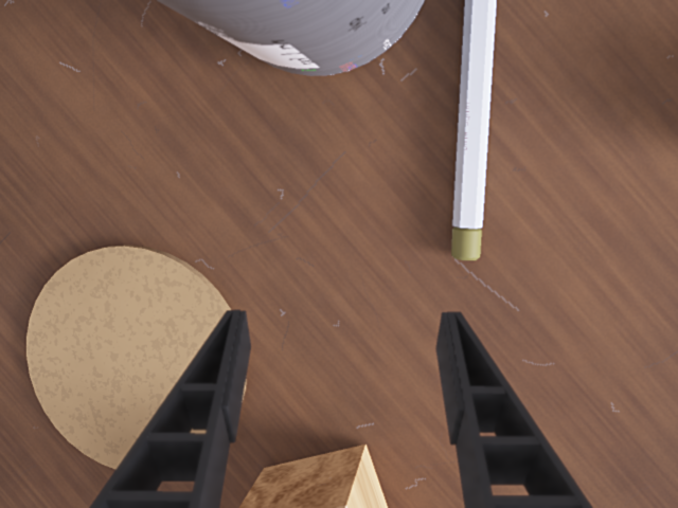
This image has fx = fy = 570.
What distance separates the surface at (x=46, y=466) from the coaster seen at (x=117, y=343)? About 6.8 cm.
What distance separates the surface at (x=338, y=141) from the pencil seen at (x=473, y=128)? About 4.5 cm.
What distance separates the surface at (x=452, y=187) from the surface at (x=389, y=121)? About 3.1 cm.
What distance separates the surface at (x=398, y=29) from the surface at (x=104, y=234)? About 13.0 cm.
